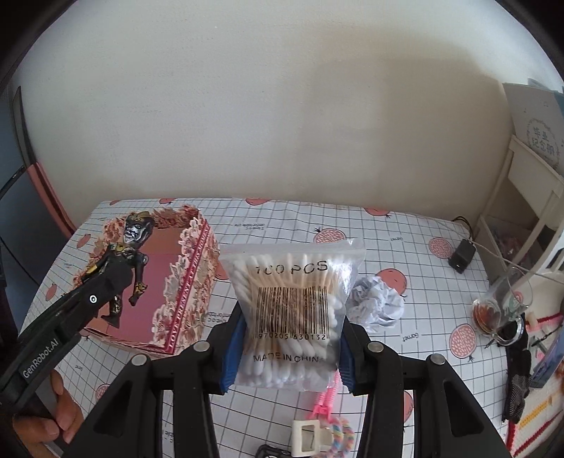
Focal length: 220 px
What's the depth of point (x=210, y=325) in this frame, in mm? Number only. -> 318
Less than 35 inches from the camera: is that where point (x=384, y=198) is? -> yes
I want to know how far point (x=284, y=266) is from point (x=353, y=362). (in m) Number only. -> 0.054
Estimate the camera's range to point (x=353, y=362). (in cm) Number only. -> 7.4
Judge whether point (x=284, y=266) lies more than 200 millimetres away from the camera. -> no
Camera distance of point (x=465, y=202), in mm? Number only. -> 448
